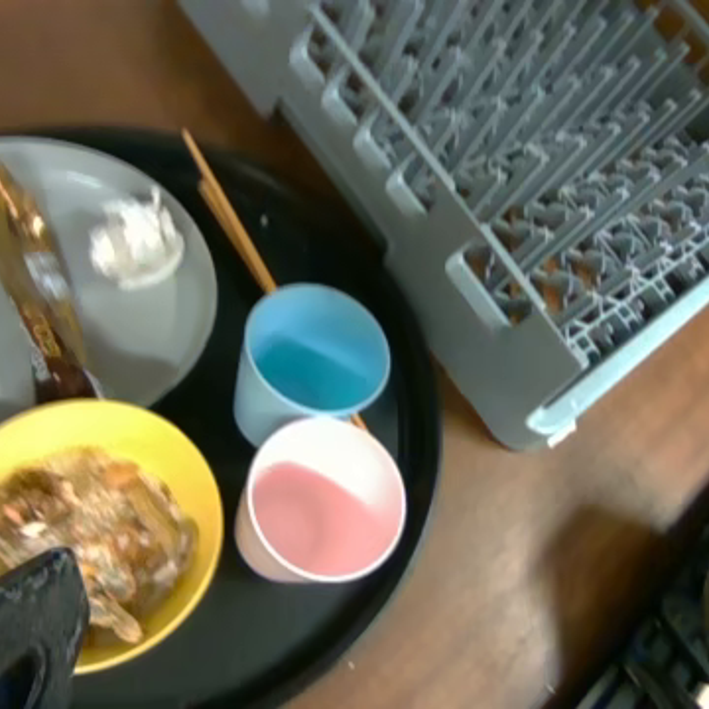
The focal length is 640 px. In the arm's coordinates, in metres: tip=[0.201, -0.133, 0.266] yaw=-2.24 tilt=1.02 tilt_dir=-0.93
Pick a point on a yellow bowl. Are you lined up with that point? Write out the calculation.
Yellow bowl: pixel (115, 426)
Where the gripper would land, going straight down: (183, 672)
Offset right in the image: about -0.055 m
Offset up in the image: about 0.108 m
Image right, in the arm's axes = (cos(yaw), sin(yaw)) = (cos(-2.24), sin(-2.24)) = (-0.620, -0.784)
Image up, in the arm's axes = (-sin(yaw), cos(yaw)) = (0.784, -0.620)
Move = offset right * image right + offset up * image up = -0.055 * (-0.620, -0.784) + 0.108 * (0.784, -0.620) = (0.119, -0.024) m
New position = tip + move = (0.201, -0.133) + (0.119, -0.024) = (0.320, -0.157) m
Length of the move = sqrt(0.119^2 + (-0.024)^2) = 0.121 m
Lined up (within 0.02 m)? 0.121 >= 0.02, so no
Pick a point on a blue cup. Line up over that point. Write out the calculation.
Blue cup: pixel (316, 345)
Where the gripper would land, going straight down: (183, 672)
Offset right in the image: about 0.040 m
Offset up in the image: about 0.168 m
Image right, in the arm's axes = (cos(yaw), sin(yaw)) = (cos(-2.24), sin(-2.24)) = (-0.620, -0.784)
Image up, in the arm's axes = (-sin(yaw), cos(yaw)) = (0.784, -0.620)
Move = offset right * image right + offset up * image up = 0.040 * (-0.620, -0.784) + 0.168 * (0.784, -0.620) = (0.107, -0.136) m
New position = tip + move = (0.201, -0.133) + (0.107, -0.136) = (0.308, -0.269) m
Length of the move = sqrt(0.107^2 + (-0.136)^2) = 0.173 m
Lined up already (within 0.02 m)? 0.173 >= 0.02, so no
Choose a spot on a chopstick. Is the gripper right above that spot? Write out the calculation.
Chopstick: pixel (211, 190)
Where the gripper would land, going straight down: (183, 672)
Offset right in the image: about -0.032 m, ignoring height (the point only appears right of the landing spot because of the viewpoint)
Offset up in the image: about 0.290 m
Image right, in the arm's axes = (cos(yaw), sin(yaw)) = (cos(-2.24), sin(-2.24)) = (-0.620, -0.784)
Image up, in the arm's axes = (-sin(yaw), cos(yaw)) = (0.784, -0.620)
Move = offset right * image right + offset up * image up = -0.032 * (-0.620, -0.784) + 0.290 * (0.784, -0.620) = (0.247, -0.155) m
New position = tip + move = (0.201, -0.133) + (0.247, -0.155) = (0.448, -0.288) m
Length of the move = sqrt(0.247^2 + (-0.155)^2) = 0.292 m
Lined up (within 0.02 m)? 0.292 >= 0.02, so no
